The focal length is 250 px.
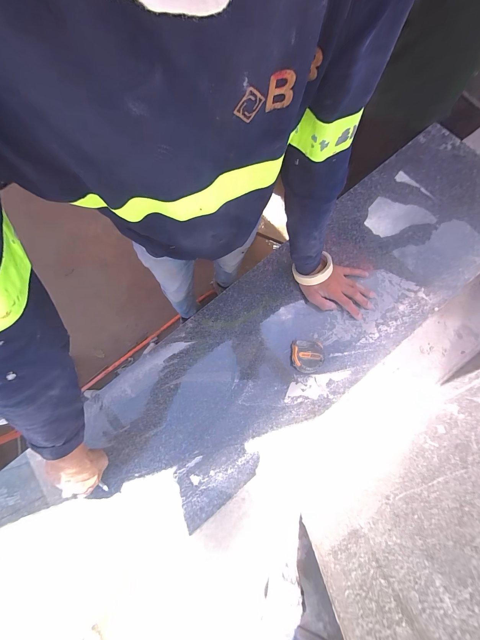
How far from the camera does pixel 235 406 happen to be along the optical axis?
0.58 metres

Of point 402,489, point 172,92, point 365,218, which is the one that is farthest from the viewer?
point 365,218

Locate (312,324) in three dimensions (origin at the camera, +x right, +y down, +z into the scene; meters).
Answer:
(0.178, 0.011, 0.611)

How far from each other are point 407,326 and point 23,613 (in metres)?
2.22

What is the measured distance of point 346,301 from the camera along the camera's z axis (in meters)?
0.59

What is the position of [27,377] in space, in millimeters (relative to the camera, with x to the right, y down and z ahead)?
(-239, 65, 279)

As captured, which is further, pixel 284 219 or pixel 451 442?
pixel 284 219

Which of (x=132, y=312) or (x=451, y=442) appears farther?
(x=132, y=312)

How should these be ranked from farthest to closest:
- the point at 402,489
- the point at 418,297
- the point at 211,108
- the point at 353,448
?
the point at 418,297 → the point at 353,448 → the point at 402,489 → the point at 211,108

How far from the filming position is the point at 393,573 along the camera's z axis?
308mm

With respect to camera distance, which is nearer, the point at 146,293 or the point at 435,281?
the point at 435,281

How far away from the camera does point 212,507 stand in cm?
53.7

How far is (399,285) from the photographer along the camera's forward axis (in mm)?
626

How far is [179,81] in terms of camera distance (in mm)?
160

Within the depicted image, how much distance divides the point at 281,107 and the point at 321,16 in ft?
0.18

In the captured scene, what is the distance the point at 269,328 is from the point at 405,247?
1.392 ft

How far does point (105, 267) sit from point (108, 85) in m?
1.51

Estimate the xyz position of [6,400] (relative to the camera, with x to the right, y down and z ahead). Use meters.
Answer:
(-0.254, 0.087, 0.269)

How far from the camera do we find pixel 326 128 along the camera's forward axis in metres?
0.28

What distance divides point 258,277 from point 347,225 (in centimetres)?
28.3

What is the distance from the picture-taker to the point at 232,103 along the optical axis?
191mm

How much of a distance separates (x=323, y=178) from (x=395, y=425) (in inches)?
21.28

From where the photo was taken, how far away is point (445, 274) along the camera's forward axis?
0.64 m
